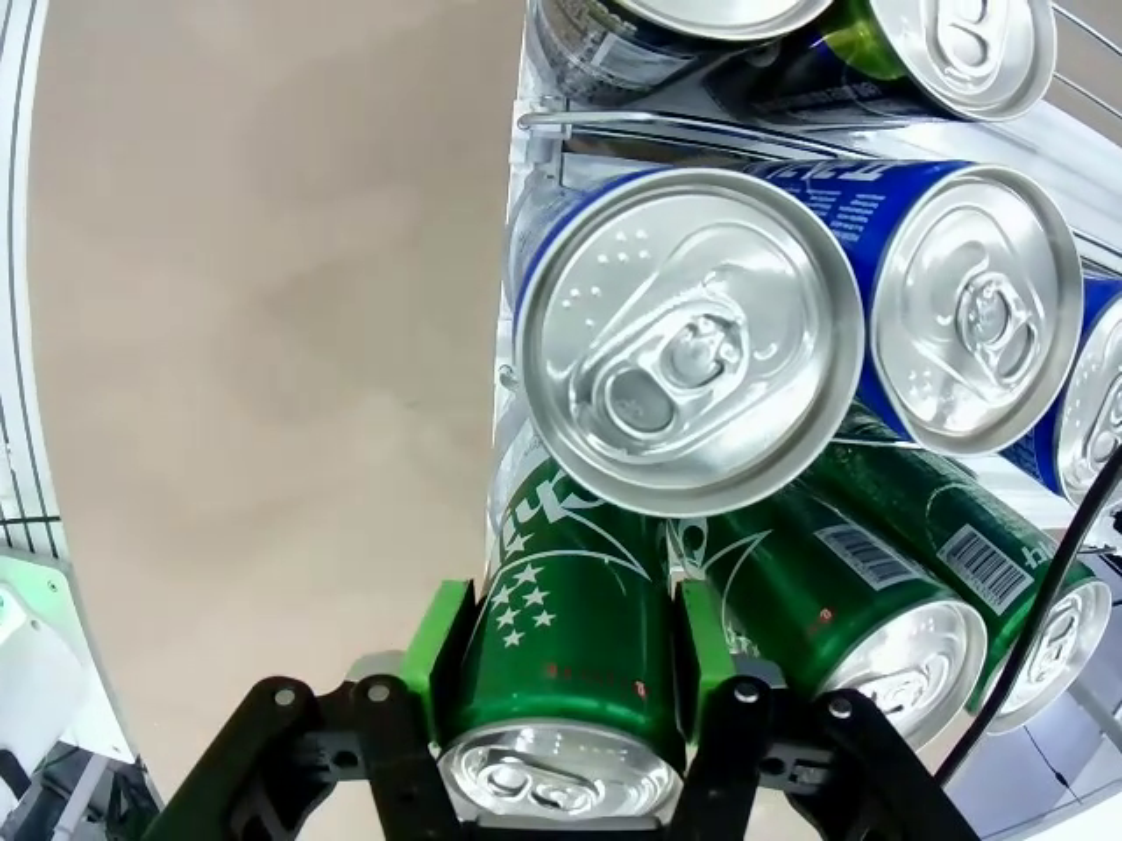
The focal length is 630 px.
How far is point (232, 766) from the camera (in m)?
0.081
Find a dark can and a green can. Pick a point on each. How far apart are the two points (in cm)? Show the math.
Dark can: pixel (879, 62), depth ≈ 9.2 cm
Green can: pixel (563, 731), depth ≈ 9.4 cm
Difference across the image ≈ 13.2 cm
Depth difference = 9.4 - 9.2 = 0.2 cm
Distance = √(difference across the image² + depth difference²) = √(13.2² + 0.2²) = 13.2 cm
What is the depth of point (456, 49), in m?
0.188
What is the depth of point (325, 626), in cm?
27.3
